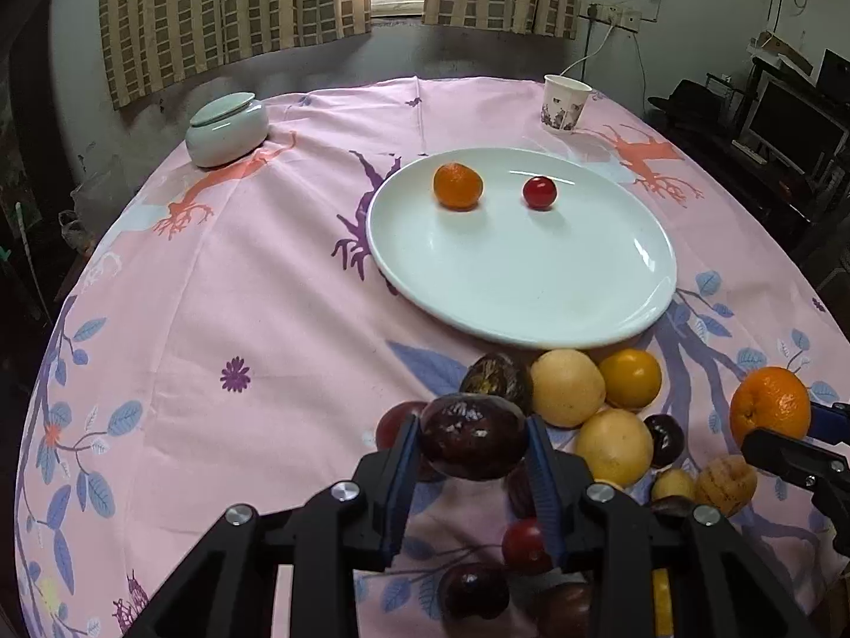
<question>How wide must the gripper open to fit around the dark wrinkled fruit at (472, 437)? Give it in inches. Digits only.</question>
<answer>1.3</answer>
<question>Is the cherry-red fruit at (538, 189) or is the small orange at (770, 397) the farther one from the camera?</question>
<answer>cherry-red fruit</answer>
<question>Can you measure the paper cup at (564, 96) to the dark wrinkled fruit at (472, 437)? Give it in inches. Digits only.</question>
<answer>19.6</answer>
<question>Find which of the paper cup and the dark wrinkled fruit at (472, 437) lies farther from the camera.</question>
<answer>paper cup</answer>
